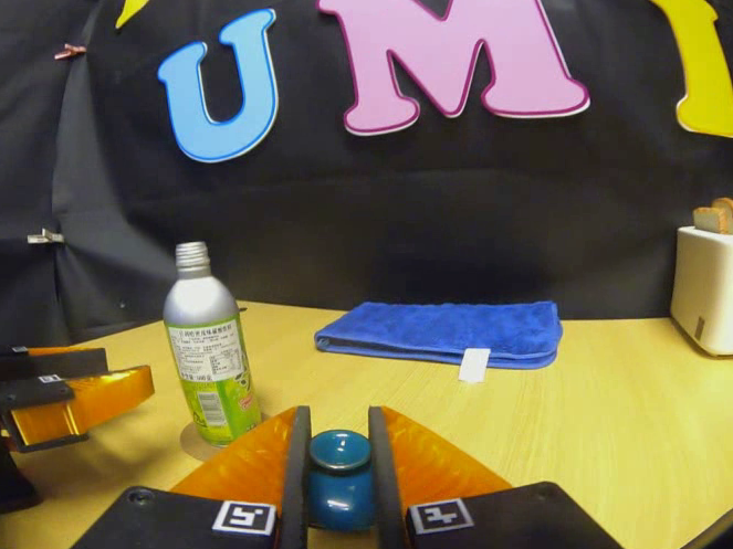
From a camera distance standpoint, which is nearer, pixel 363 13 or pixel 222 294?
pixel 222 294

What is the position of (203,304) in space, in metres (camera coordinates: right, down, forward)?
(-0.121, 0.027, 0.246)

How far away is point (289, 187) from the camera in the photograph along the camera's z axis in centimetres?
63.4

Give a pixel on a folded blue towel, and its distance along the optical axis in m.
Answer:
[446, 336], 0.501 m

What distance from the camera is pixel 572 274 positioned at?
19.92 inches

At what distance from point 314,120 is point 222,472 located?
23.76 inches

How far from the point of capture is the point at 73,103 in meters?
0.757

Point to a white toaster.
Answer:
[728,292]

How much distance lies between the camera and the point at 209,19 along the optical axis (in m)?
0.533

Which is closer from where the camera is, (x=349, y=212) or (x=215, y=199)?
(x=349, y=212)

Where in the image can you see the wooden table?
(622, 424)

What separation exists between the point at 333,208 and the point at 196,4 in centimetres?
68.1

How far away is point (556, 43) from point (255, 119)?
54.8 cm

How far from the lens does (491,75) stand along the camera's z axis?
1.366ft

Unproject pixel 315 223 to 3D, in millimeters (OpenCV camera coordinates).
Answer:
(-94, -107, 647)

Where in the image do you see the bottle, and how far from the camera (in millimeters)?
(208, 347), 245 millimeters

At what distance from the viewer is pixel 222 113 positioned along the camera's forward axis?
0.617 metres

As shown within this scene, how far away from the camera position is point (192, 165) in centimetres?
70.2

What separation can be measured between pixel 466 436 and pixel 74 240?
1.137m

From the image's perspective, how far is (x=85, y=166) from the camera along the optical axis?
79.6cm

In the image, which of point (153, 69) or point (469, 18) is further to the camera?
point (153, 69)
